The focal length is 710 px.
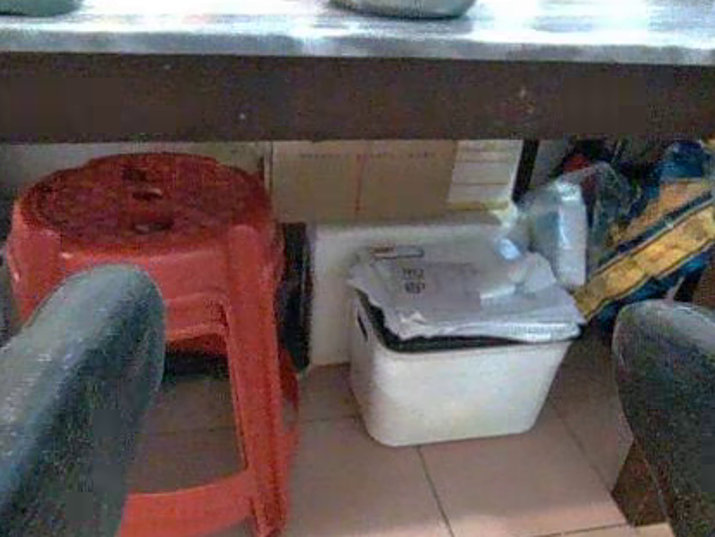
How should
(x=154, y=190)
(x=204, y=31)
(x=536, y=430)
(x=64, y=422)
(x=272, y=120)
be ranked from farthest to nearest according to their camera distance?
(x=536, y=430) → (x=154, y=190) → (x=272, y=120) → (x=204, y=31) → (x=64, y=422)

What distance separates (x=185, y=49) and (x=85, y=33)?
0.226 ft

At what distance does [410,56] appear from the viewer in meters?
0.548

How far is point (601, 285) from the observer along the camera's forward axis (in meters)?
1.171

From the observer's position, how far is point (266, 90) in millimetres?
563

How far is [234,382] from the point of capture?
2.704 ft

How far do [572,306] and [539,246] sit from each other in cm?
14.7

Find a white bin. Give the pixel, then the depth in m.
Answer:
(453,349), 1.039 m

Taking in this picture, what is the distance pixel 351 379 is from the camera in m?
1.249

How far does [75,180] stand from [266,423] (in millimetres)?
376

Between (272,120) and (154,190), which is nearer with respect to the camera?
(272,120)

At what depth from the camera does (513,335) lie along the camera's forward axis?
1.053m

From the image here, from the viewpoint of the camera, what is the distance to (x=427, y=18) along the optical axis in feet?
1.938

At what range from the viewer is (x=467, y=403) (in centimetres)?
111.7

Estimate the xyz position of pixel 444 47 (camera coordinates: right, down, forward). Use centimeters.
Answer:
(6.8, -17.3, 54.9)

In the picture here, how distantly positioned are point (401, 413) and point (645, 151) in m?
0.635

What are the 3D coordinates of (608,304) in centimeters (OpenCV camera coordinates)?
(43.1, 6.2, 120.8)

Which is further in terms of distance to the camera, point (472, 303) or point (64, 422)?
point (472, 303)
